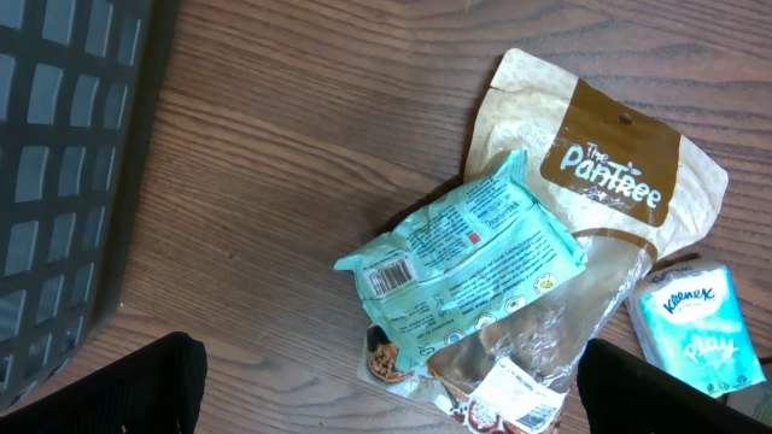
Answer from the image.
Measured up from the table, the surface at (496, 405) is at 4.2cm.
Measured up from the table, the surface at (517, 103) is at 2.8cm.
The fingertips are 16.9cm off the table.
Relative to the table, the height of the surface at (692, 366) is 3.0cm.
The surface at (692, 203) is 2.7cm above the table.
